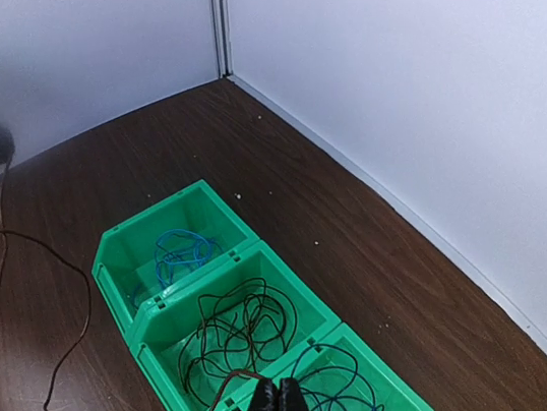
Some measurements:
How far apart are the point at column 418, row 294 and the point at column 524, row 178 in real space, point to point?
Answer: approx 19.3 centimeters
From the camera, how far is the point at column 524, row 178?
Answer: Roughly 32.4 centimeters.
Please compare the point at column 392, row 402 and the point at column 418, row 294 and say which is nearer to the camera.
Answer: That's the point at column 392, row 402.
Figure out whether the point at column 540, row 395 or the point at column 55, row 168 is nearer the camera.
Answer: Pretty sure it's the point at column 540, row 395.
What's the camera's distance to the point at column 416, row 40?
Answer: Roughly 37.0 centimeters from the viewpoint.
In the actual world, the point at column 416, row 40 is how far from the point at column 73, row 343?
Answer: I get 56.3 centimeters.
